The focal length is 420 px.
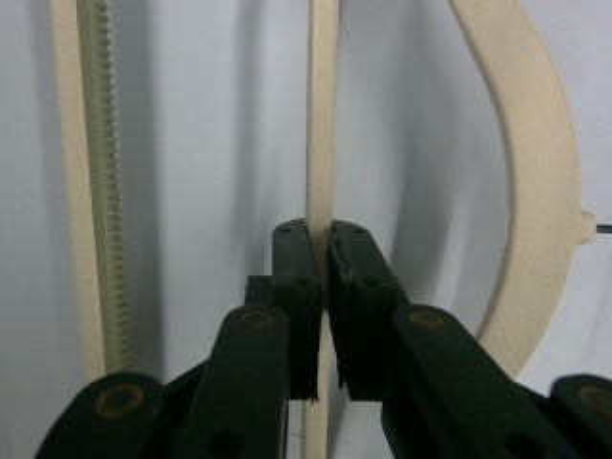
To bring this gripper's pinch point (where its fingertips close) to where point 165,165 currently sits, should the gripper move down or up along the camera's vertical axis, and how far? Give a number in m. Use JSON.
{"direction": "up", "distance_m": 0.027}

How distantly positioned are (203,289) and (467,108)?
3.79 inches

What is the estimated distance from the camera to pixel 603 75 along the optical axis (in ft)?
0.460

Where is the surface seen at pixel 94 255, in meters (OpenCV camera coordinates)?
(-0.048, 0.006, 0.091)

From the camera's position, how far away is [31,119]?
0.109 m

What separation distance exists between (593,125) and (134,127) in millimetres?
146

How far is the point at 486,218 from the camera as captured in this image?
135mm

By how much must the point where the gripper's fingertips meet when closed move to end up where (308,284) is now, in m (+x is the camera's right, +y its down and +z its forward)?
(-0.002, 0.001, -0.036)

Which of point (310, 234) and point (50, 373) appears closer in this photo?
point (310, 234)

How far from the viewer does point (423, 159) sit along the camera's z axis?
0.134 metres

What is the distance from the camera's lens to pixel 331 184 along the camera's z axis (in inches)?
3.59

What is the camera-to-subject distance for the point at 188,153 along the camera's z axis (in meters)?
0.119

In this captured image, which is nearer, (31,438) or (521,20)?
(521,20)

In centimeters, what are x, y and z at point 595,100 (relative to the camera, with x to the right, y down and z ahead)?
(9.5, -4.2, 14.1)

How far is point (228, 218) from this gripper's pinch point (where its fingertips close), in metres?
0.030

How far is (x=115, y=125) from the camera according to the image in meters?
0.101

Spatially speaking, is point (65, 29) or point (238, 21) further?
point (238, 21)

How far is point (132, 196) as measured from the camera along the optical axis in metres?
0.118

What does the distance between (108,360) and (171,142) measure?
0.061 m

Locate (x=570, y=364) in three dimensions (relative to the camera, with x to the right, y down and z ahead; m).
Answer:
(0.096, 0.049, 0.155)

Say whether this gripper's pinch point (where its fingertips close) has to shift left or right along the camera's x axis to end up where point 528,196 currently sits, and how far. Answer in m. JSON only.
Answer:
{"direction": "right", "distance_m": 0.045}

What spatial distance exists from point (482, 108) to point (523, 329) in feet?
0.215

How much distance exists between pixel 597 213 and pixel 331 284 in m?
0.113

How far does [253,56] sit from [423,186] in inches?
2.59

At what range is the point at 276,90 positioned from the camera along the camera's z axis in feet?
0.395
